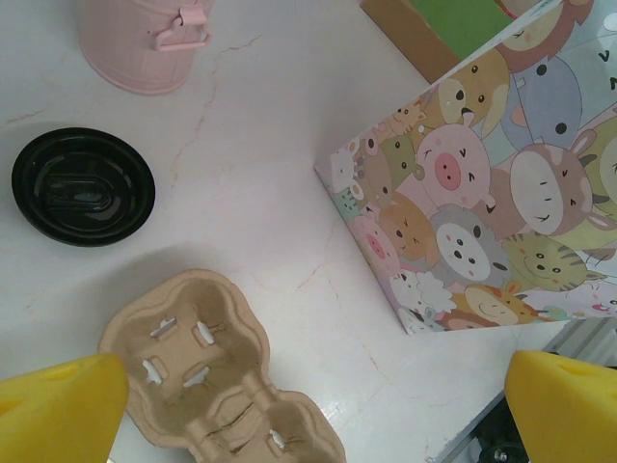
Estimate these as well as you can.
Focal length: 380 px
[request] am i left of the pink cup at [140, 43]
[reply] No.
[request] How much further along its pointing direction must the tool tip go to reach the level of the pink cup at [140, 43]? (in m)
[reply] Approximately 0.239 metres.
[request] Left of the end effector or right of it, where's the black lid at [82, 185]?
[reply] Left.
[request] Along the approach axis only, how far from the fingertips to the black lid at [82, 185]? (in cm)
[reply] Approximately 19.8 centimetres.
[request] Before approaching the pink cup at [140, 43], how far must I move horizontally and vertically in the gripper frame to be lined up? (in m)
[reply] 0.128 metres to the left and 0.076 metres up.
